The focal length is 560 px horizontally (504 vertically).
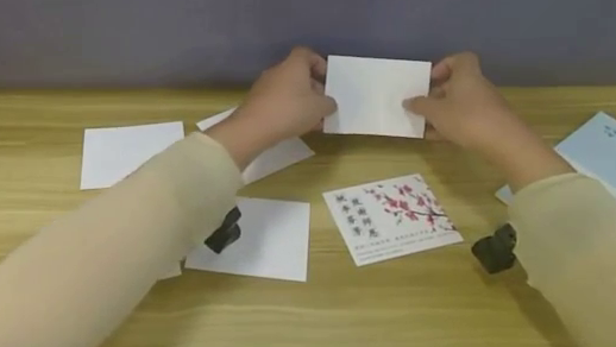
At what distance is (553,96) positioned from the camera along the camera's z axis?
2.384ft

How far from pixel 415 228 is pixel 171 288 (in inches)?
9.40

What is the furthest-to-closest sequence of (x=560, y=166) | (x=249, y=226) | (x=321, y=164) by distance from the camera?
1. (x=321, y=164)
2. (x=249, y=226)
3. (x=560, y=166)

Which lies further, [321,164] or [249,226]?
[321,164]

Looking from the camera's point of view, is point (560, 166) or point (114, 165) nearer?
point (560, 166)

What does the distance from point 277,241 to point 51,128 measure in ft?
0.96

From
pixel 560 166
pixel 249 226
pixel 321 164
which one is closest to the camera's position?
pixel 560 166

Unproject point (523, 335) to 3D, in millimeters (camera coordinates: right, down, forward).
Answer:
(173, 143, 511)

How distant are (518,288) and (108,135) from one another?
435 millimetres

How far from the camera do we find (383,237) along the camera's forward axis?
560 millimetres

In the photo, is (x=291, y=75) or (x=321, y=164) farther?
(x=321, y=164)

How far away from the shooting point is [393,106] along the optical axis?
0.59 meters

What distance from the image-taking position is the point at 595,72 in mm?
723

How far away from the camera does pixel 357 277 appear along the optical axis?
52.7cm

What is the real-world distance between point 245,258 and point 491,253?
21.0 cm

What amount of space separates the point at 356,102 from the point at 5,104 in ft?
1.33

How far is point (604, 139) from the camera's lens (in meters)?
0.67

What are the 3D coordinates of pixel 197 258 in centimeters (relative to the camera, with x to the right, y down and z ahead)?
(-10.2, 8.5, 51.9)

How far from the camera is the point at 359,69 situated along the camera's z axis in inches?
22.70

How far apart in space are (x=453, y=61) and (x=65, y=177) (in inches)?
16.65

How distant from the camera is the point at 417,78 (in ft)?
1.92

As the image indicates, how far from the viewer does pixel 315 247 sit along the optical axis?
545 millimetres

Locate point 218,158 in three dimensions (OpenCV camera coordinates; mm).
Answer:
(-67, -12, 414)
